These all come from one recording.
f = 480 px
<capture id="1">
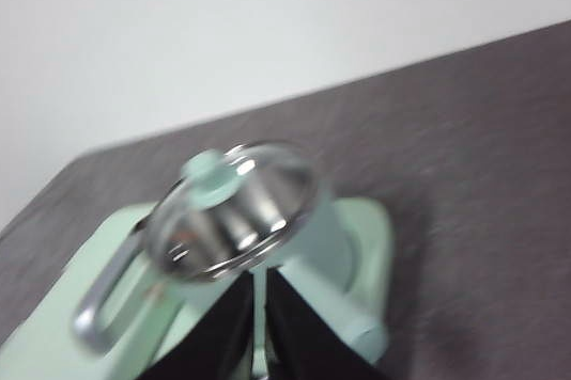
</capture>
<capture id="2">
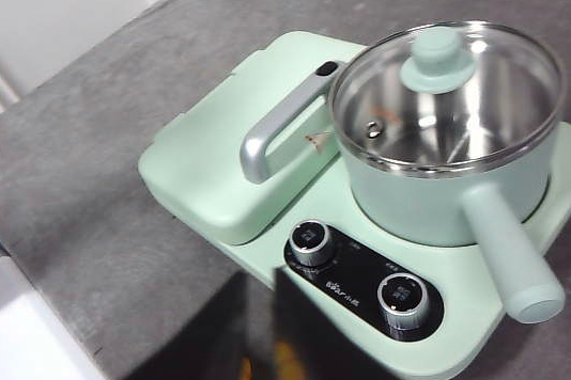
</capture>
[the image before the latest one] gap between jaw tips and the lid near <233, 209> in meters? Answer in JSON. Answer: {"estimate_m": 0.278}
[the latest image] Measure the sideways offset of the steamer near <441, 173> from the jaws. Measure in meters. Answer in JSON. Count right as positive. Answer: {"right_m": 0.116}
